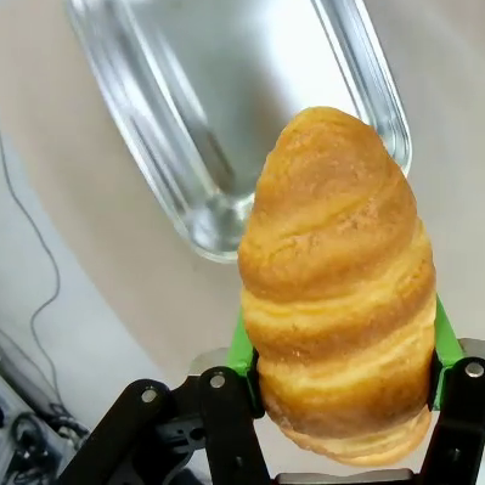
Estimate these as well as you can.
**What's the grasp width for the bread? Round it. Say it as you would aloud.**
two inches

**Camera-wise, the bread or the container, which is closer?**
the bread

